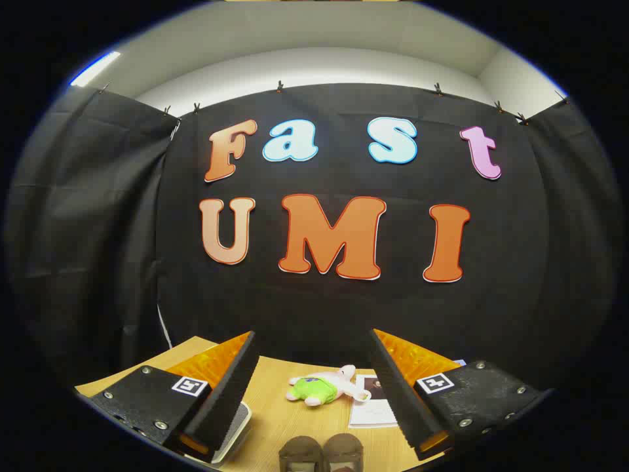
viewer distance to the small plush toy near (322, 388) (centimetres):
38.3
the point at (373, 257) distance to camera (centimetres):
67.3
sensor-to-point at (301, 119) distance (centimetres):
77.0
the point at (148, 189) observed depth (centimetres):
81.7
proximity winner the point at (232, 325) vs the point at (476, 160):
point at (476, 160)
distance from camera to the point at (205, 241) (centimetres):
83.6
